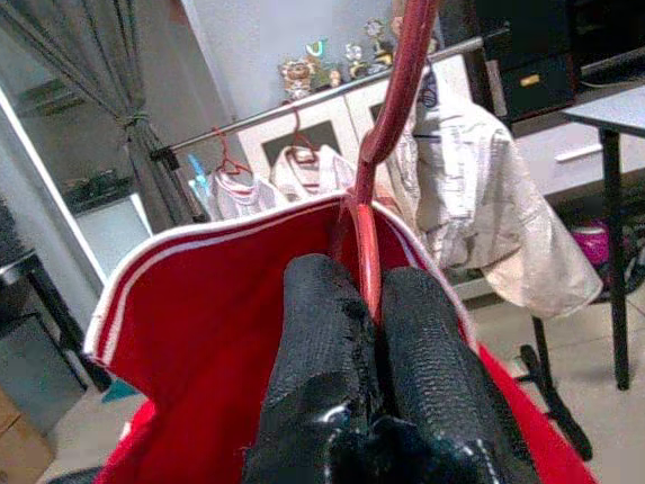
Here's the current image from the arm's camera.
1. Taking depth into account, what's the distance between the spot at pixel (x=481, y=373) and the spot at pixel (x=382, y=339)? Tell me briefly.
About 0.7 in, straight-line.
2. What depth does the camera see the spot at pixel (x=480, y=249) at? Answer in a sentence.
I'd estimate 36.2 in.
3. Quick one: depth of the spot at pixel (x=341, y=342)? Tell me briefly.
Approximately 2.5 in.
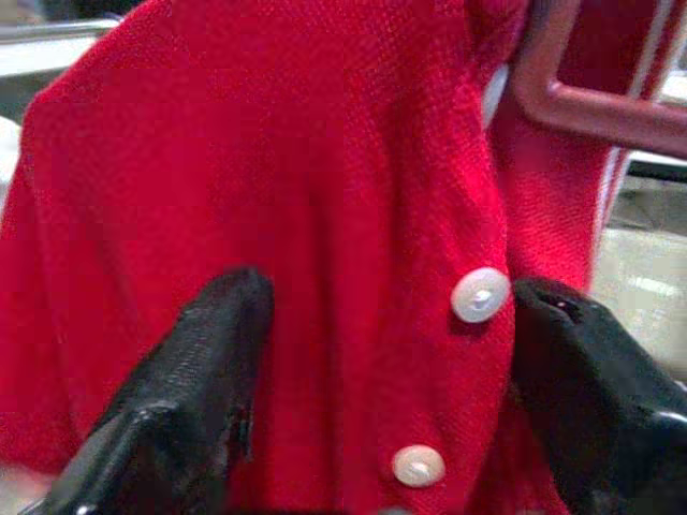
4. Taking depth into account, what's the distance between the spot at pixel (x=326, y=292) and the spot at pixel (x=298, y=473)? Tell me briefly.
About 2.1 in, straight-line.
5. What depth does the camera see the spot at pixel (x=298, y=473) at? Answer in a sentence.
I'd estimate 4.6 in.
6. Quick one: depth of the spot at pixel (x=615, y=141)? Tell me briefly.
Approximately 3.1 in.
